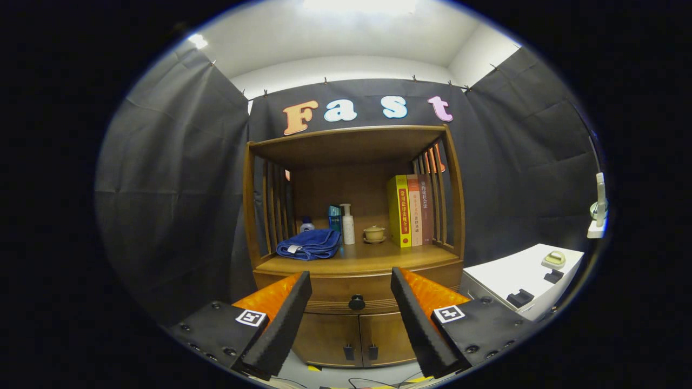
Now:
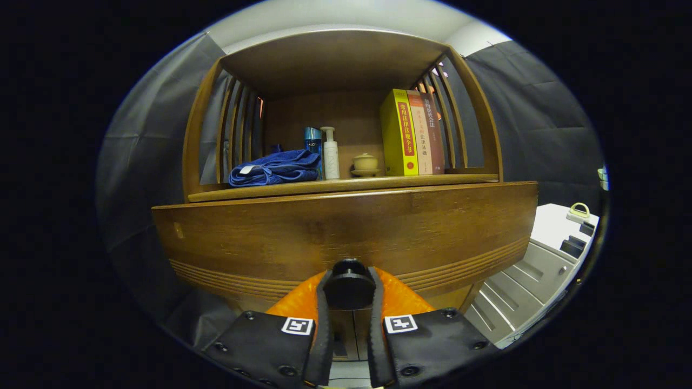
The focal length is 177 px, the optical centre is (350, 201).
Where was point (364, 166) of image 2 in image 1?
[373, 237]
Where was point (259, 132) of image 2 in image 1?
[290, 203]
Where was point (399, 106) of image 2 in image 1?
[399, 193]
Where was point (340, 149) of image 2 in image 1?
[355, 221]
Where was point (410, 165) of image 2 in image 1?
[405, 240]
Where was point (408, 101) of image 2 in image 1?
[407, 187]
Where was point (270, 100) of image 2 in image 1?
[294, 171]
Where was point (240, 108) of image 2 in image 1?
[274, 190]
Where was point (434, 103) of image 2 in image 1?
[428, 182]
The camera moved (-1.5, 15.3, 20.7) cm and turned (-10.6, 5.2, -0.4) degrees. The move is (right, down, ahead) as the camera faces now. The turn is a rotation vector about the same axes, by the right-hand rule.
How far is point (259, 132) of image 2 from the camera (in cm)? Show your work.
Match in image 1: (290, 203)
Lens distortion: too large to triangulate
Estimated depth ≈ 53.4 cm
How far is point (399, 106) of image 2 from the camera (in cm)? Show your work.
Match in image 1: (399, 193)
Lens distortion: too large to triangulate
Estimated depth ≈ 41.2 cm
